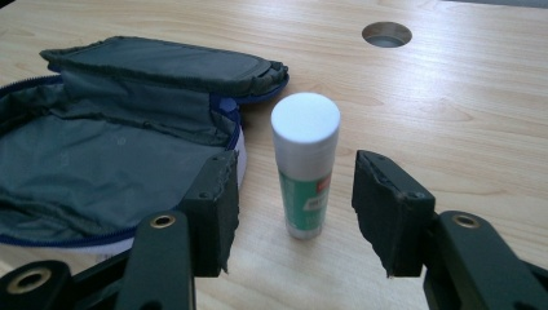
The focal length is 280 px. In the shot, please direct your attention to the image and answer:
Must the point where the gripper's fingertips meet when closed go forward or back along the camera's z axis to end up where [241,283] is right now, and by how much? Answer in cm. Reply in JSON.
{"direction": "forward", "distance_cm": 4.9}

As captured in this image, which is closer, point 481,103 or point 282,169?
point 282,169

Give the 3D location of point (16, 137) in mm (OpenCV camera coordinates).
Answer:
(-214, -14, 232)

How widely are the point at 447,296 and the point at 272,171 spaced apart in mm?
149

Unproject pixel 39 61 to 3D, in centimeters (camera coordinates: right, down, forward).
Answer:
(-27.2, -10.9, 32.4)

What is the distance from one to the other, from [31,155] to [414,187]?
10.68 inches

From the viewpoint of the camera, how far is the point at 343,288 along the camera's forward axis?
0.508ft

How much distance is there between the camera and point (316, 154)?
0.337 feet

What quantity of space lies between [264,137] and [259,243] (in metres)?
0.085

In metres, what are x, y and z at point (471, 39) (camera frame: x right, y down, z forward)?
(0.195, -0.114, 0.274)

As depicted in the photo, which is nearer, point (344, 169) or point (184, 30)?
point (344, 169)

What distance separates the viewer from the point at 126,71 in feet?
0.696

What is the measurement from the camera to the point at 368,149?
0.683ft

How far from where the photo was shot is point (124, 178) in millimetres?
201

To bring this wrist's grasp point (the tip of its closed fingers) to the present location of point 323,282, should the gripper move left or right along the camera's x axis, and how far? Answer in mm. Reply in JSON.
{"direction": "right", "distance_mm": 20}

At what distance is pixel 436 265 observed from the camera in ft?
0.220

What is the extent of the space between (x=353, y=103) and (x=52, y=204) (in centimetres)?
23.4

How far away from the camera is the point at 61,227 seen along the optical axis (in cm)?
17.9

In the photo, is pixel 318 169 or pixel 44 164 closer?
pixel 318 169

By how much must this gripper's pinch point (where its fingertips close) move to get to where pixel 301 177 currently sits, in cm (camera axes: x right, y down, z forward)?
(0.3, 0.3, 0.2)

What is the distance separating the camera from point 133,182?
19.8 centimetres

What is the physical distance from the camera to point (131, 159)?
0.695ft

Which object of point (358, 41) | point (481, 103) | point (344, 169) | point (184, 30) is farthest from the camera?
point (184, 30)

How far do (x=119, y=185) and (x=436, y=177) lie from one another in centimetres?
21.9

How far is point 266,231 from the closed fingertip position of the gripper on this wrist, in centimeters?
7.9

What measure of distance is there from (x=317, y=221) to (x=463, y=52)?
23.3 cm

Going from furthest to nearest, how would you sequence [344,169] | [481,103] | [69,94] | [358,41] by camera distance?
[358,41], [69,94], [481,103], [344,169]
